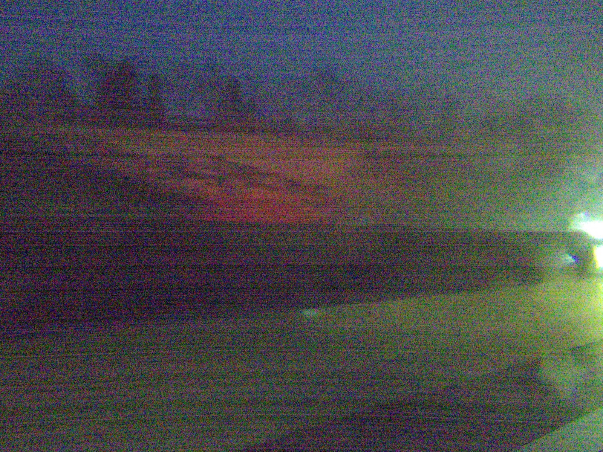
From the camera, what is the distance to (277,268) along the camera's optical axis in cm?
469

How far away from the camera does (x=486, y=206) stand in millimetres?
42040

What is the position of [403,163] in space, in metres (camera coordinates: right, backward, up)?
(8.69, -31.87, 5.10)

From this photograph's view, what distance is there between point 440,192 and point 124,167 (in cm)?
2873

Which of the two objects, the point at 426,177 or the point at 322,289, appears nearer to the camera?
the point at 322,289

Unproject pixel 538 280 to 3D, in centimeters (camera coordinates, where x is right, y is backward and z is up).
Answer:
(319, -508, -71)

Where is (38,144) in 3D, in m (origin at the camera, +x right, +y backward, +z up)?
(-19.28, -26.64, 5.71)

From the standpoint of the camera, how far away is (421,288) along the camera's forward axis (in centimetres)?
429

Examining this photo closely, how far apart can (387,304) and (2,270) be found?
3259 millimetres

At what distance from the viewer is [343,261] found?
529 centimetres

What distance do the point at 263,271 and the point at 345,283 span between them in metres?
1.15

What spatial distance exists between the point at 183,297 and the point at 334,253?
2605mm

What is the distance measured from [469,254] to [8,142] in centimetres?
2959

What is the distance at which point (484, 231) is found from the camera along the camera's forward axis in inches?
281

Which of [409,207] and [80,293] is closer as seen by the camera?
[80,293]

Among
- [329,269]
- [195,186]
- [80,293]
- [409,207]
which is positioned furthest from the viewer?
[409,207]

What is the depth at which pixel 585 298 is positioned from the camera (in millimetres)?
5713

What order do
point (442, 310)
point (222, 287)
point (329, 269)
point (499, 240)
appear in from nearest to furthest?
1. point (222, 287)
2. point (442, 310)
3. point (329, 269)
4. point (499, 240)

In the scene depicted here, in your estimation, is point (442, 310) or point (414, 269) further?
point (414, 269)

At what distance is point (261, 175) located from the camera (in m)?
29.2

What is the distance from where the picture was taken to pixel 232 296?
3.77m

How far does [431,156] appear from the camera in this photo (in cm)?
3202

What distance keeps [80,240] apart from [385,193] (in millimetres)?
31134
